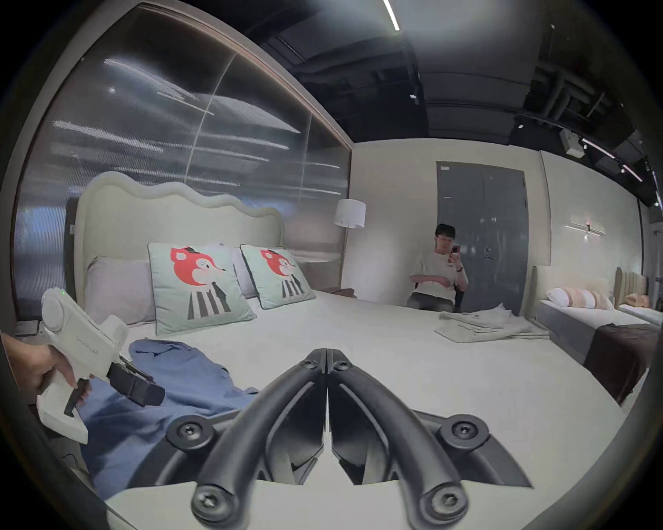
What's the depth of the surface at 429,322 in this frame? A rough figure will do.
89 cm
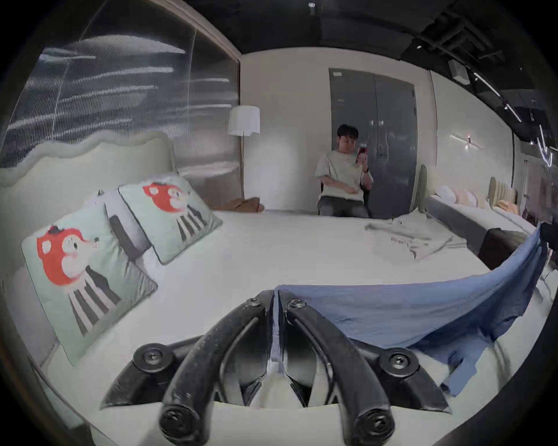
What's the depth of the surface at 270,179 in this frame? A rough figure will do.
242 cm
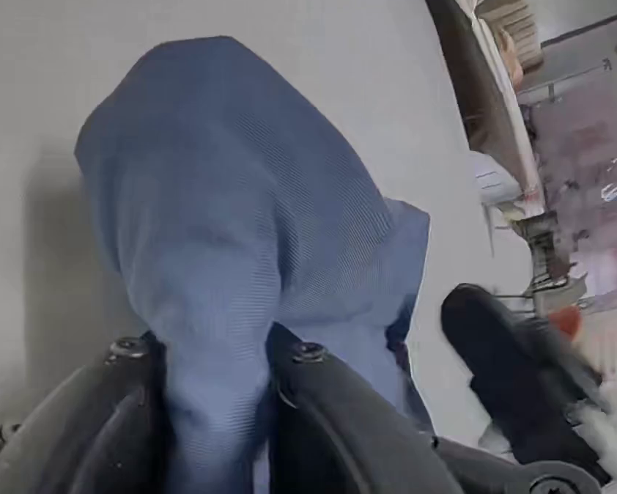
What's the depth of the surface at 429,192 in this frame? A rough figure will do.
46 cm
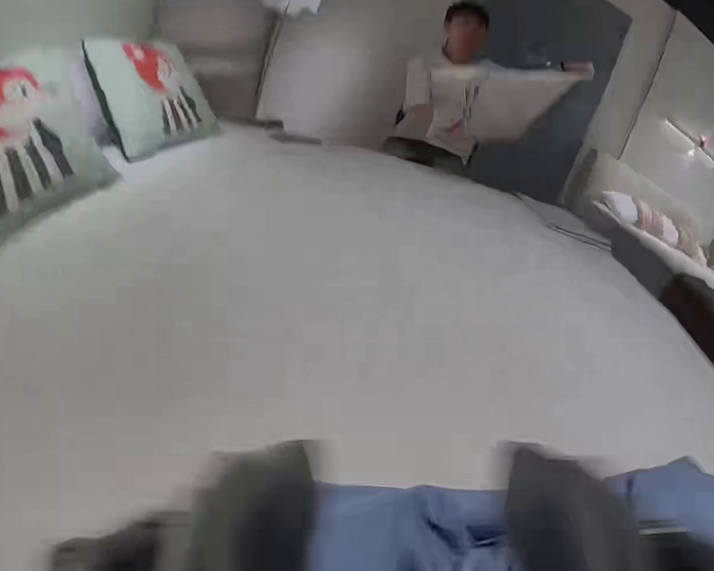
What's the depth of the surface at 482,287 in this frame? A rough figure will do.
49 cm
